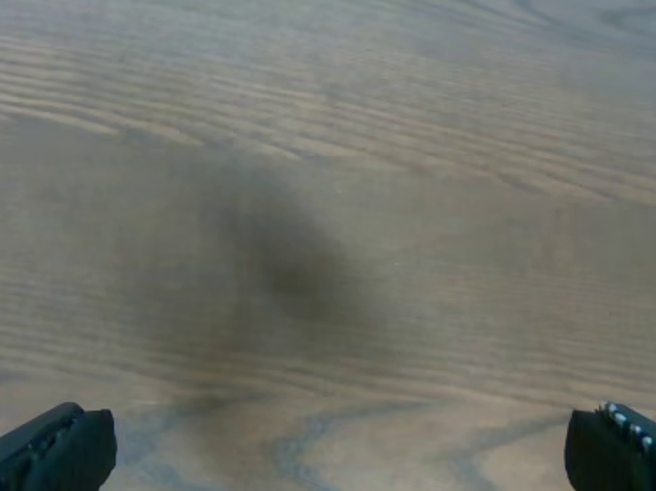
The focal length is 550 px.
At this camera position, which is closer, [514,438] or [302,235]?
[514,438]

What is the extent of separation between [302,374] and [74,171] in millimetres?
214

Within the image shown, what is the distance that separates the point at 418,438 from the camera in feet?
1.123

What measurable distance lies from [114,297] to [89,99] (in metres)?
0.165

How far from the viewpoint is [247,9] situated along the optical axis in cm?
49.2

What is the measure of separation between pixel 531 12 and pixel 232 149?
361mm

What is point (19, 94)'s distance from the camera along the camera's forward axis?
1.343 feet

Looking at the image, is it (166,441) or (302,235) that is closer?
(166,441)

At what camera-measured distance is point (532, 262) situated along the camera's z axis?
16.46 inches

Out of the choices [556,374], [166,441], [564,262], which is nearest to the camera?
[166,441]

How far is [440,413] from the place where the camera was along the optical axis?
35.2 centimetres

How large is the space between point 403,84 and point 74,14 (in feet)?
0.927

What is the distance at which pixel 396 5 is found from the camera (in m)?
0.528

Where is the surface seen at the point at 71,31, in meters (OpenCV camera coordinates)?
(-0.208, -0.175, 0.446)

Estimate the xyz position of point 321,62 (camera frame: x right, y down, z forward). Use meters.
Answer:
(-0.005, -0.160, 0.477)

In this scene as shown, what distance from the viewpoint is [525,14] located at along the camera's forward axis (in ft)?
1.828

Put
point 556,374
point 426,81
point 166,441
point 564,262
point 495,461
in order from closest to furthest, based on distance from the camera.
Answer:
point 166,441 → point 495,461 → point 556,374 → point 564,262 → point 426,81

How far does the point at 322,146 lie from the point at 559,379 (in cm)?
24.7

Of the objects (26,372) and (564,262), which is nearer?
(26,372)

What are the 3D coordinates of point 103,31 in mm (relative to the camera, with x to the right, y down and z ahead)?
(-185, -177, 452)

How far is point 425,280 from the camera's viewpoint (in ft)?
1.296

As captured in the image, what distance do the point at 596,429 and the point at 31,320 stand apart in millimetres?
334

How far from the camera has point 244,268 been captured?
376 millimetres
